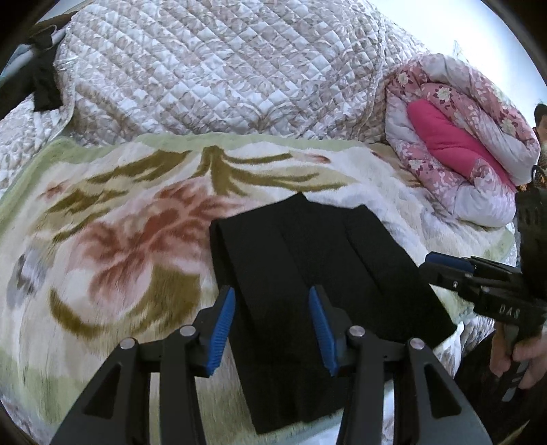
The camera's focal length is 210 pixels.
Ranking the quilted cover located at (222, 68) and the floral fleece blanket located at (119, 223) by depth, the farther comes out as the quilted cover.
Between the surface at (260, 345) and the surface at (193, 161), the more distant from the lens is the surface at (193, 161).
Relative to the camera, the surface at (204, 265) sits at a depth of 18.4 centimetres.
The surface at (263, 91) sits 38.3 centimetres from the camera.
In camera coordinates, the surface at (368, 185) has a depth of 34.5 centimetres.
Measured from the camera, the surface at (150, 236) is 20.0 centimetres away.
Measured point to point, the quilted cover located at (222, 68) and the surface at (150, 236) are 38.7 centimetres apart.
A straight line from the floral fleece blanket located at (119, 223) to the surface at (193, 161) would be 15.7 centimetres long.
